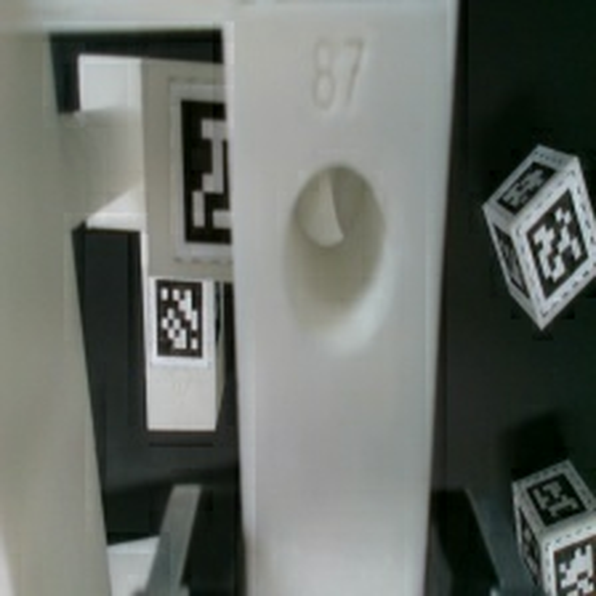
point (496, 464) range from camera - 226 mm
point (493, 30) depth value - 193 mm
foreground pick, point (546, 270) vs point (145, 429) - point (546, 270)
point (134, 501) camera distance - 231 mm
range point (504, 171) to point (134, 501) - 214 mm
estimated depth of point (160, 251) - 110 mm
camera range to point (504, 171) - 202 mm
